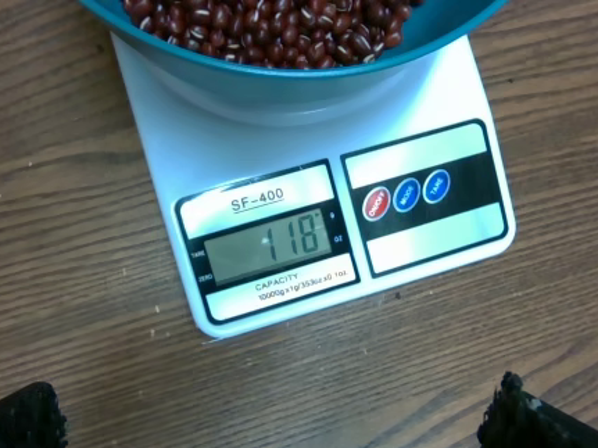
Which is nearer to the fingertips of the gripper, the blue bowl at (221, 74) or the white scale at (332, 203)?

The blue bowl.

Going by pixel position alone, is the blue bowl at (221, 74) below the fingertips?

No.

